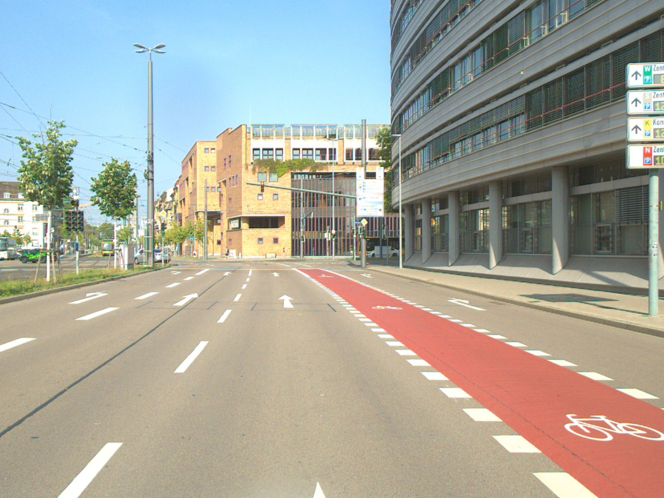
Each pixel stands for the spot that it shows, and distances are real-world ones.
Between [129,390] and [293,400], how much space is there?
69.7 inches

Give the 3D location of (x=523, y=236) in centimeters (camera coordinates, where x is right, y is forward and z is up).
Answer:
(852, 3187, 56)

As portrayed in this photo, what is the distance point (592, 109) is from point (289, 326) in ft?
49.8

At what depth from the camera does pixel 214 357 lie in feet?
31.7

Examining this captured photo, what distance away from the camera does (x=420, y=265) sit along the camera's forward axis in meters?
45.5

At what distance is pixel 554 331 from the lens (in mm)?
13730

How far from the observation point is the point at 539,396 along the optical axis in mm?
7440

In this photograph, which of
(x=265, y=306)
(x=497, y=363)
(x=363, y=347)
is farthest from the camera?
(x=265, y=306)

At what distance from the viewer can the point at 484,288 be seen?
26.4 meters

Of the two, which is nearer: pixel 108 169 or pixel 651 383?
pixel 651 383

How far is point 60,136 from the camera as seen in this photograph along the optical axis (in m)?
25.5

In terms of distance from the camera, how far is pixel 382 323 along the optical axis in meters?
14.8

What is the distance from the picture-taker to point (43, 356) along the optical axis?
378 inches

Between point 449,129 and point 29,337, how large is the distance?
29.5 meters

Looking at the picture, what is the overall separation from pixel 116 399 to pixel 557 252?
2293 cm

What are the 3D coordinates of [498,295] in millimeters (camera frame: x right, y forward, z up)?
(5412, 23209, -1463)

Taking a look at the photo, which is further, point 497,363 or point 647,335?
point 647,335

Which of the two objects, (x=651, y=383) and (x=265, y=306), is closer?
(x=651, y=383)

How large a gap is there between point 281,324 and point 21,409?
7.89 metres

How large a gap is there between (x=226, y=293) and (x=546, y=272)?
12926 millimetres

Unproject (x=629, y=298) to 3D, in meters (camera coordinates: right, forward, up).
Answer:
(8.42, 20.33, -1.33)

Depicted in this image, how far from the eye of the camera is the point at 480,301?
21636 millimetres

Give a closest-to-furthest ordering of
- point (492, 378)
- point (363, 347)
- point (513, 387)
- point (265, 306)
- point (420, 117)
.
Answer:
point (513, 387), point (492, 378), point (363, 347), point (265, 306), point (420, 117)
